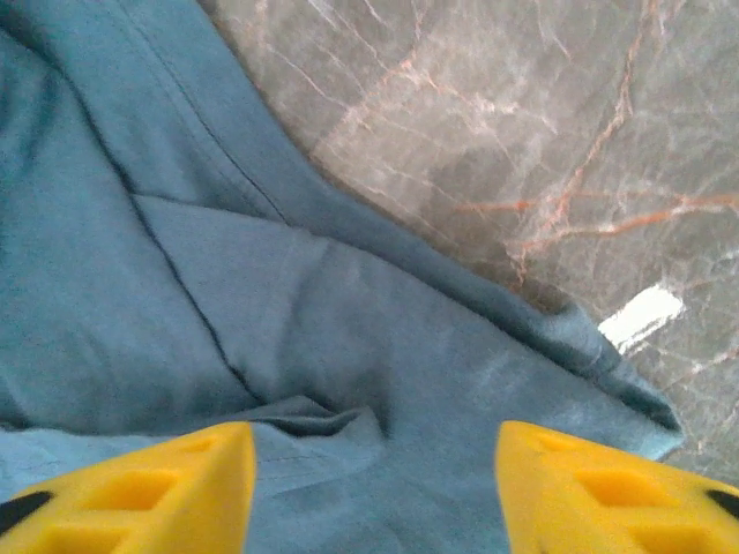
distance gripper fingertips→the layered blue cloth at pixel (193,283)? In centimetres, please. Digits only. 8.3
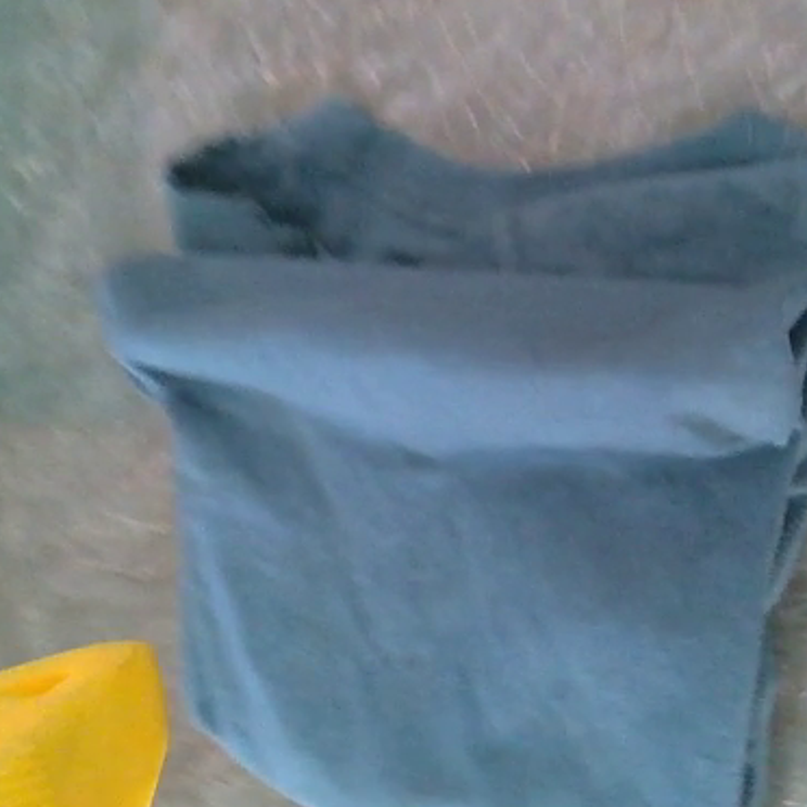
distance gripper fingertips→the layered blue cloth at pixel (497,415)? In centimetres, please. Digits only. 11.7
